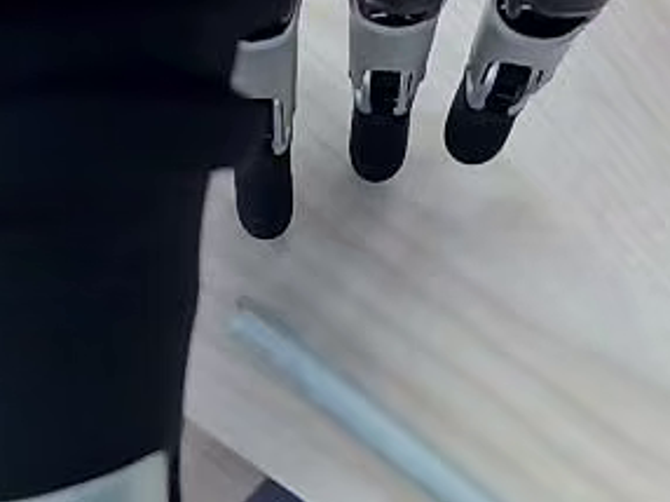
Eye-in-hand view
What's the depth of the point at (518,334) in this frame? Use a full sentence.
The point at (518,334) sits 22 cm from the camera.
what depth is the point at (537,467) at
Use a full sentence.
The z-distance from the camera to the point at (537,467) is 22 cm.
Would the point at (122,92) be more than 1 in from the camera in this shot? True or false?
True
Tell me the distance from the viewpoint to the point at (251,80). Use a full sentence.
Relative to the camera, the point at (251,80) sits at a depth of 15 cm.
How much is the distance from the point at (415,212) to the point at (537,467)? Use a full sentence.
From the point at (415,212) to the point at (537,467) it is 9 cm.
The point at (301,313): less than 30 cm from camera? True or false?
True
